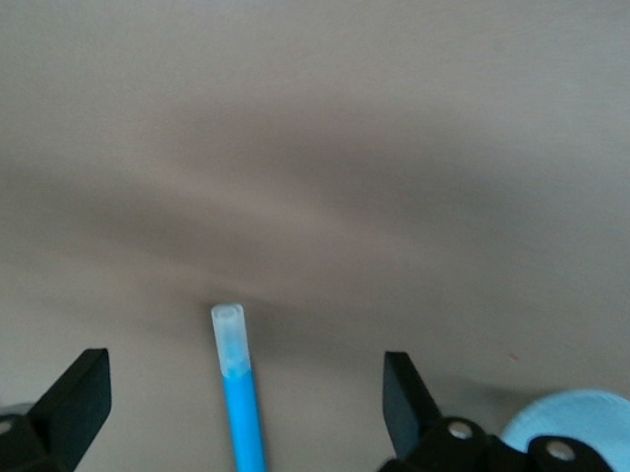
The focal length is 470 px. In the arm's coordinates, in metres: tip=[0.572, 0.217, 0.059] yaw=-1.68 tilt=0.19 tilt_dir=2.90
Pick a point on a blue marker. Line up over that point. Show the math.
Blue marker: at (238, 396)
Where the gripper would land: (262, 276)
Offset right in the picture ≈ -0.014 m
Offset up in the picture ≈ -0.067 m
Picture right, in the arm's axes = (cos(yaw), sin(yaw)) = (cos(-1.68), sin(-1.68)) = (-0.109, -0.994)
Picture up, in the arm's axes = (-sin(yaw), cos(yaw)) = (0.994, -0.109)
Move = offset right × picture right + offset up × picture up = -0.014 × (-0.109, -0.994) + (-0.067) × (0.994, -0.109) = (-0.065, 0.021) m
Target = tip + move = (0.572, 0.217) + (-0.065, 0.021) = (0.507, 0.238) m
Length of the move = √((-0.065)² + 0.021²) = 0.068 m
Already lined up (within 0.02 m)? 0.068 ≥ 0.02, so no
